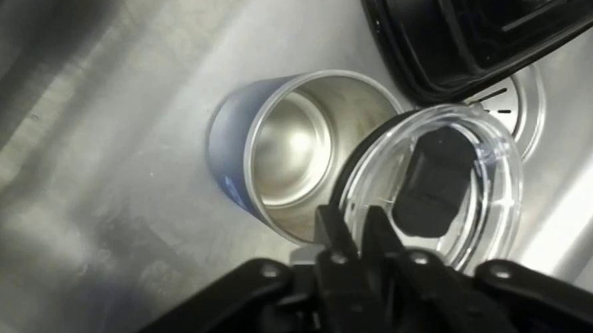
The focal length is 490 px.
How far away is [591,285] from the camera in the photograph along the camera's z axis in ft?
1.409

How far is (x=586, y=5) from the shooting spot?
35.6cm

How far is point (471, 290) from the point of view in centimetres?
10.9

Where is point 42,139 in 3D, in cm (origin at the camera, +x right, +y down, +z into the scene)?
(-15.3, -1.6, 28.5)

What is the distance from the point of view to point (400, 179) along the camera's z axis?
20.2 cm

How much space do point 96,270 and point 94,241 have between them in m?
0.019

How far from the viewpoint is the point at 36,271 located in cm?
28.3

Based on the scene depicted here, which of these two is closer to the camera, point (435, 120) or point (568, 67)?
point (435, 120)

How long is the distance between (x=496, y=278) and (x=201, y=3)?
0.256m

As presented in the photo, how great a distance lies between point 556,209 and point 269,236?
0.859ft

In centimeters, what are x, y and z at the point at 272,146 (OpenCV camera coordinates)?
(-1.7, -1.4, 34.2)

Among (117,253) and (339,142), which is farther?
(339,142)

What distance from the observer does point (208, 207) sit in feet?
1.084

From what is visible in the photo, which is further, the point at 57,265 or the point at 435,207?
the point at 57,265

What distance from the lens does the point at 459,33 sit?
1.060ft

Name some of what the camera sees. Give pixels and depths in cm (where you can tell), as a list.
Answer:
- thermocup (234, 138)
- lid (496, 158): 20.5 cm

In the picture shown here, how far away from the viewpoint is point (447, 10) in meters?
0.317

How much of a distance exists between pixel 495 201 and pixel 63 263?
248 millimetres
